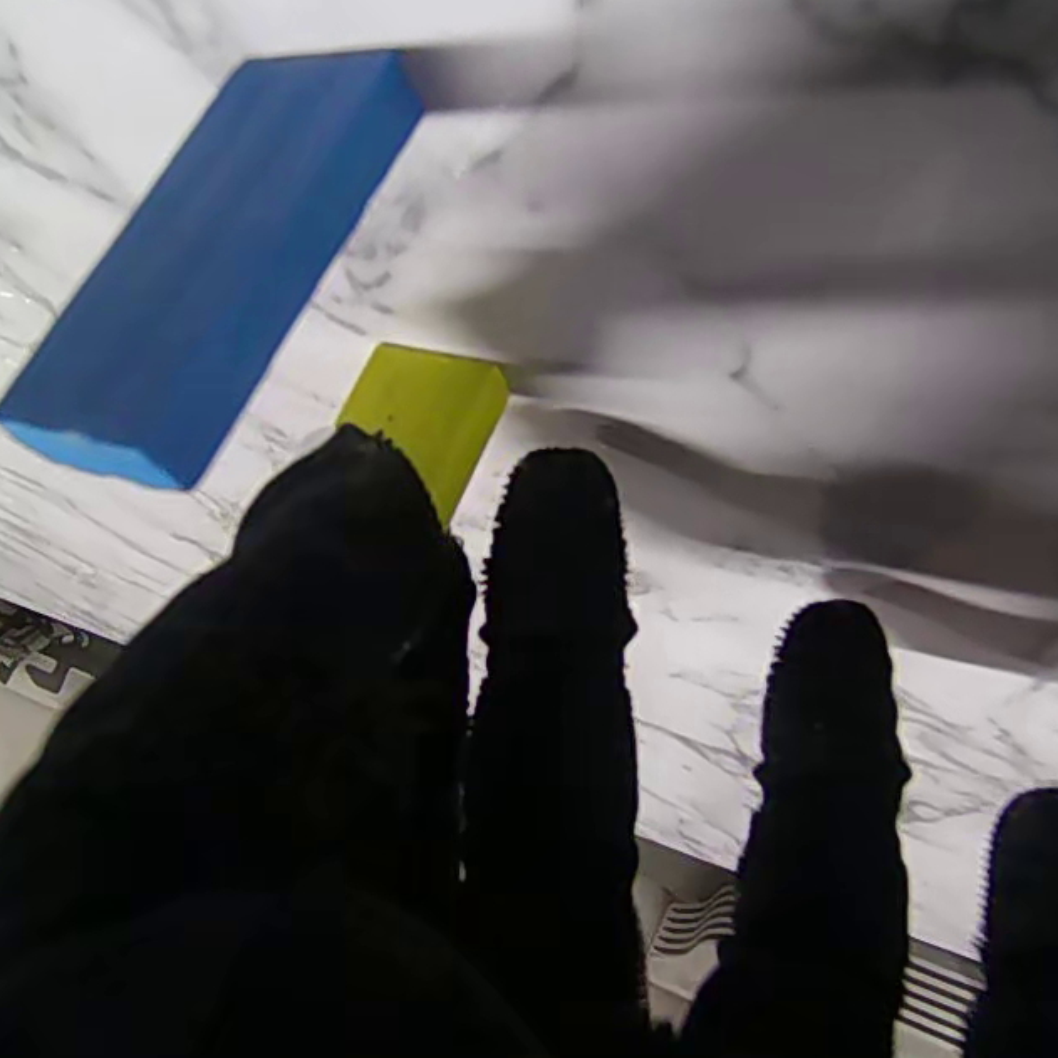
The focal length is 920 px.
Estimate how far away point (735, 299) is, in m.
0.092
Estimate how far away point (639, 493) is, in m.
0.139
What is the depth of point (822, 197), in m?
0.077
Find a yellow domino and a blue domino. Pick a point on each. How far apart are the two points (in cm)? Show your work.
Yellow domino: pixel (430, 399), depth ≈ 12.0 cm
Blue domino: pixel (124, 403), depth ≈ 7.1 cm
Offset across the image ≈ 2.0 cm
Depth offset = 12.0 − 7.1 = 4.9 cm
Straight-line distance = √(offset across the image² + depth offset²) = √(2.0² + 4.9²) = 5.3 cm
